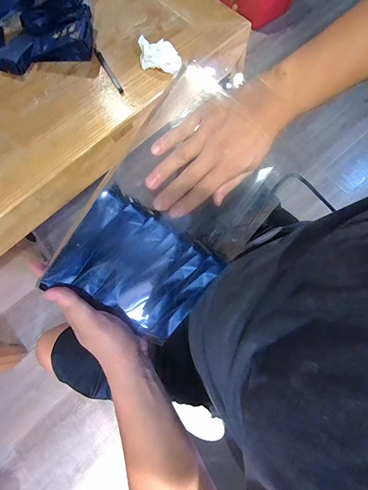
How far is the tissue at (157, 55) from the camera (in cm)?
55.5
